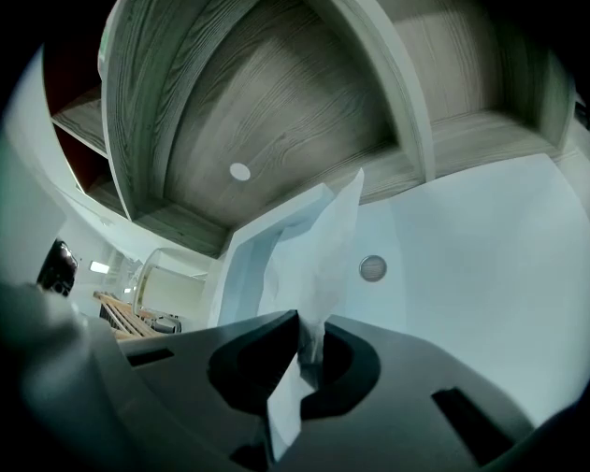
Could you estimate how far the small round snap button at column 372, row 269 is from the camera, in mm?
Estimated at 134 mm.
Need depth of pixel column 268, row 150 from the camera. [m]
About 0.255 m.
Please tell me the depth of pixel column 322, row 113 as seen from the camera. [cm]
It's about 18.4 cm away.
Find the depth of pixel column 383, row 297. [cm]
It's 11.5 cm away.
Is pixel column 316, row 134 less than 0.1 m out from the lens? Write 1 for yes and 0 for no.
0
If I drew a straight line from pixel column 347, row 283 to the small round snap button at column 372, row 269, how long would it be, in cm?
It comes to 3.1 cm.
